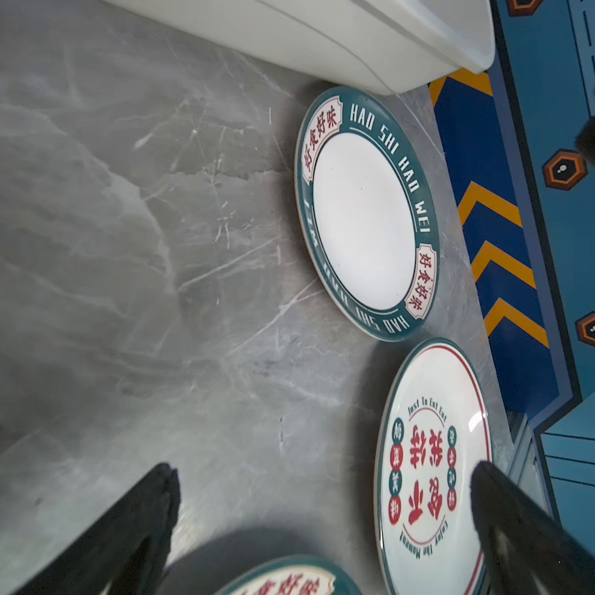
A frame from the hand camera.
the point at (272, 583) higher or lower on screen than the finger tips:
lower
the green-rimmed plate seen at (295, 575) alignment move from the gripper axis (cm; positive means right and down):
[-1.3, 10.0]
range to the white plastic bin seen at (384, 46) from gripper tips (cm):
21.9
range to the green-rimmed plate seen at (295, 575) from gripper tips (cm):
10.5
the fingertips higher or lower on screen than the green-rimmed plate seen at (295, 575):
higher
